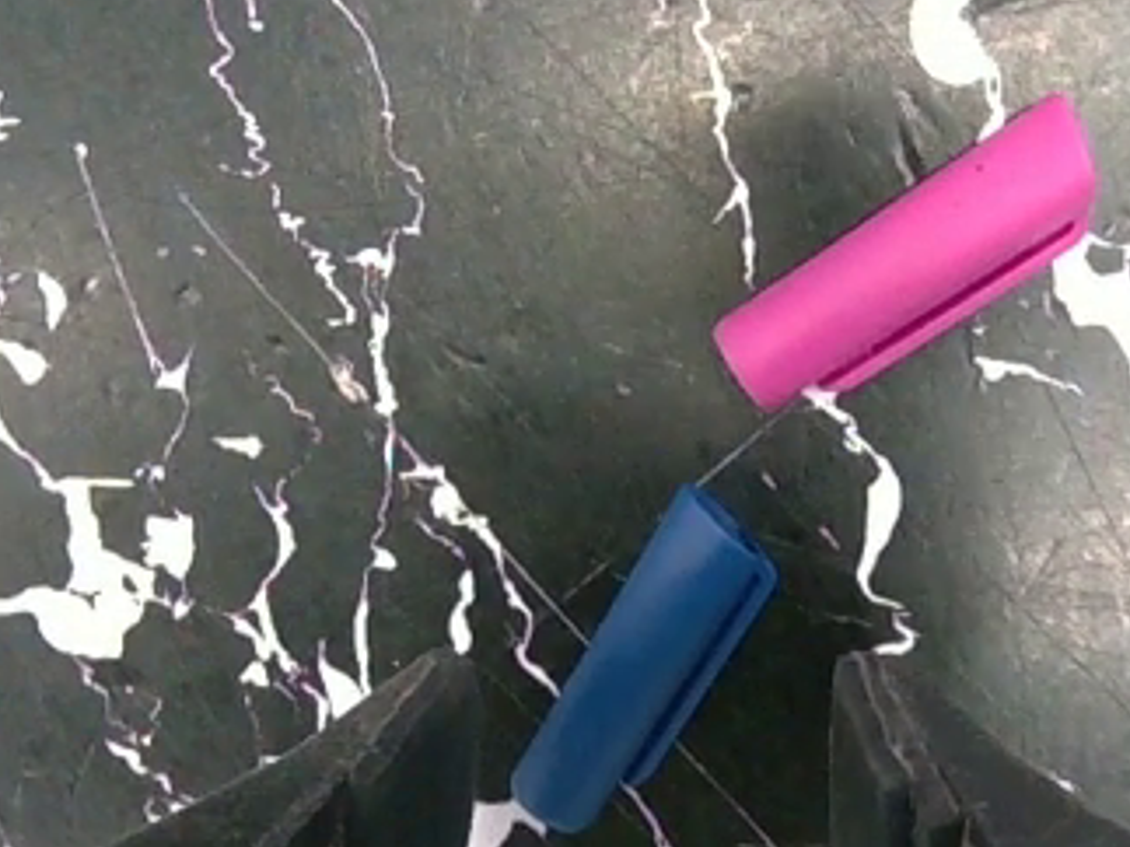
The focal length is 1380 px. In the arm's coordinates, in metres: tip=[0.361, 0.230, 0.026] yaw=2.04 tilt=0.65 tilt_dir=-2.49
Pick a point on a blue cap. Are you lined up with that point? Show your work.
Blue cap: pixel (697, 589)
Spot straight below the gripper: (654, 673)
Gap right in the picture ≈ 0.005 m
Gap up in the picture ≈ 0.009 m
Picture right, in the arm's axes = (cos(yaw), sin(yaw)) = (cos(2.04), sin(2.04)) = (-0.452, 0.892)
Picture up, in the arm's axes = (-sin(yaw), cos(yaw)) = (-0.892, -0.452)
Move = gap right * picture right + gap up * picture up = 0.005 * (-0.452, 0.892) + 0.009 * (-0.892, -0.452) = (-0.010, 0.000) m
New position = tip + move = (0.361, 0.230) + (-0.010, 0.000) = (0.351, 0.230) m
Length of the move = sqrt((-0.010)^2 + 0.000^2) = 0.010 m
Lined up (within 0.02 m)? 0.010 < 0.02, so yes
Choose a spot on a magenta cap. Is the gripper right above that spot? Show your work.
Magenta cap: pixel (1009, 204)
Spot straight below the gripper: (654, 673)
Gap right in the picture ≈ 0.036 m
Gap up in the picture ≈ 0.050 m
Picture right, in the arm's axes = (cos(yaw), sin(yaw)) = (cos(2.04), sin(2.04)) = (-0.452, 0.892)
Picture up, in the arm's axes = (-sin(yaw), cos(yaw)) = (-0.892, -0.452)
Move = gap right * picture right + gap up * picture up = 0.036 * (-0.452, 0.892) + 0.050 * (-0.892, -0.452) = (-0.061, 0.010) m
New position = tip + move = (0.361, 0.230) + (-0.061, 0.010) = (0.300, 0.240) m
Length of the move = sqrt((-0.061)^2 + 0.010^2) = 0.062 m
Lined up (within 0.02 m)? 0.062 >= 0.02, so no
